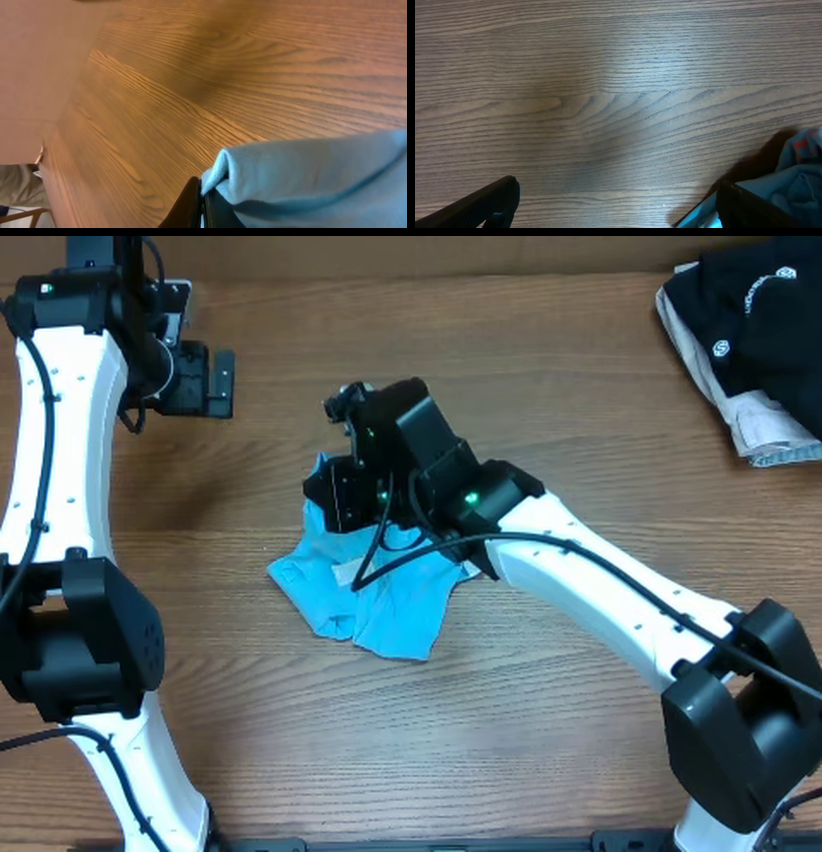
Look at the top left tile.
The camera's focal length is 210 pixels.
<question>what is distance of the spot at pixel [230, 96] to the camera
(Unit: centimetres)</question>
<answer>Looks like 29.5 cm.</answer>
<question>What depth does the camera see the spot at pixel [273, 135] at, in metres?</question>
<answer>About 0.246 m from the camera.</answer>
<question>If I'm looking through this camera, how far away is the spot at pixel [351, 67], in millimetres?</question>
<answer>215 mm, roughly.</answer>
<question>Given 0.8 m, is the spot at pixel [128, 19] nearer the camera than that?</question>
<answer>yep</answer>
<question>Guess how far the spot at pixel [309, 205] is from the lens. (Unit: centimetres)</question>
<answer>Roughly 19.2 cm.</answer>
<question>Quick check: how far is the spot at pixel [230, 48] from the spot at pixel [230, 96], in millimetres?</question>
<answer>About 79 mm apart.</answer>
